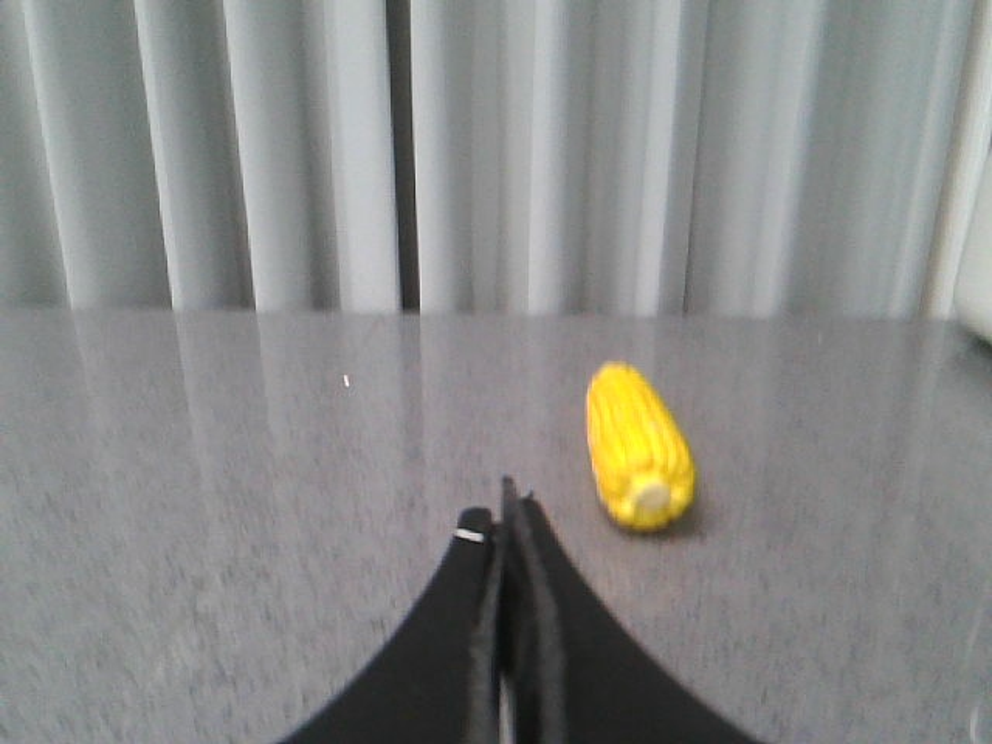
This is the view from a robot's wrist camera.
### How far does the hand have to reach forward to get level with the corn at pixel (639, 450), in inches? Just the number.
9.6

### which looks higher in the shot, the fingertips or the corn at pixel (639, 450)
the corn at pixel (639, 450)

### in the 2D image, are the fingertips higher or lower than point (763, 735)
higher

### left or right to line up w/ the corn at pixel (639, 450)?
right

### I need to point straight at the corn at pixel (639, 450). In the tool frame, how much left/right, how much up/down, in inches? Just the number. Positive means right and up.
[2.7, -4.3]

